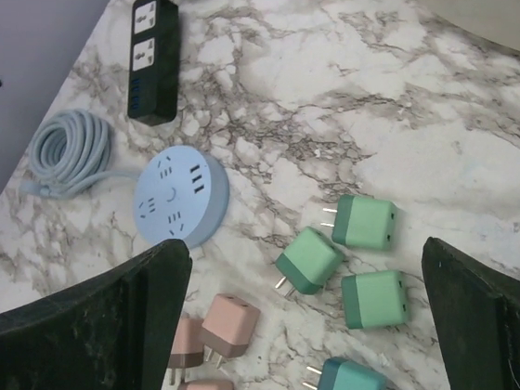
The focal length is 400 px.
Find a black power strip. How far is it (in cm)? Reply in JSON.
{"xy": [155, 43], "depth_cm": 47.3}
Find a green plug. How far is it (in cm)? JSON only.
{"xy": [374, 291], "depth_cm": 30.7}
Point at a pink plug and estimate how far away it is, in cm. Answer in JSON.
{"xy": [232, 315], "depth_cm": 35.6}
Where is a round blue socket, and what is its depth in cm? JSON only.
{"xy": [180, 202], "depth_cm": 40.9}
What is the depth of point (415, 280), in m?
0.32
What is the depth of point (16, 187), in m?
0.60
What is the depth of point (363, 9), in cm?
40.8
